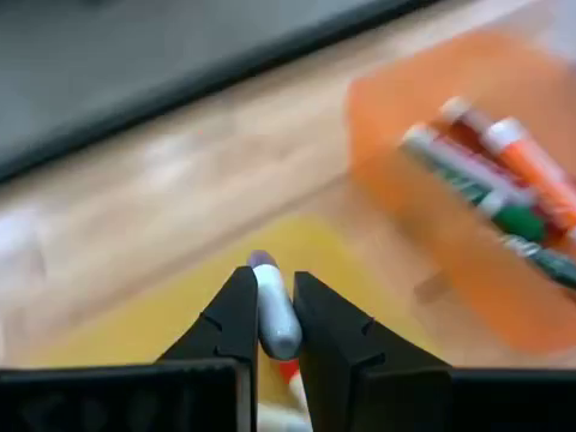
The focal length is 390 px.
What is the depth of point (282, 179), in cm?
29.2
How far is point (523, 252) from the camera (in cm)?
22.1
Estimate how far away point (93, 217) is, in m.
0.289
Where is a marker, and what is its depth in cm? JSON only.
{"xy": [514, 217], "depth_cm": 23.4}
